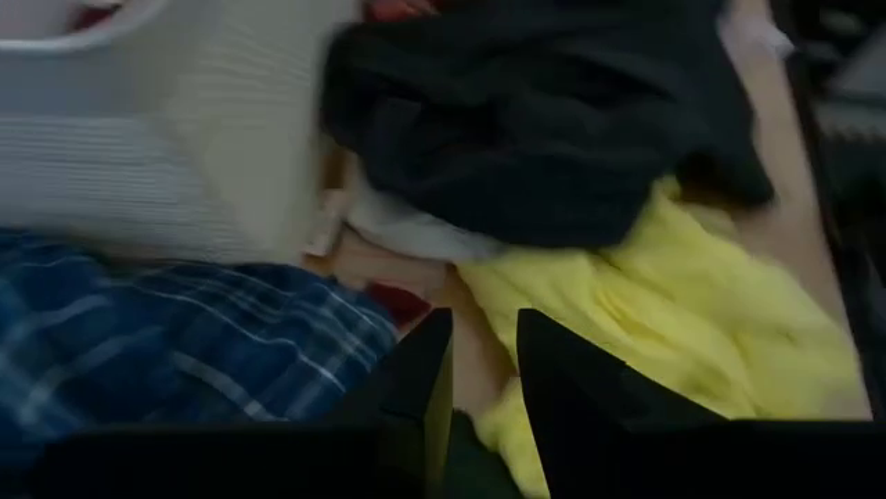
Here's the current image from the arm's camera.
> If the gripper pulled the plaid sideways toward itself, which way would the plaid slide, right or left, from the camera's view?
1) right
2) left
1
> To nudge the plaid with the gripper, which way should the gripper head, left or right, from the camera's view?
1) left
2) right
1
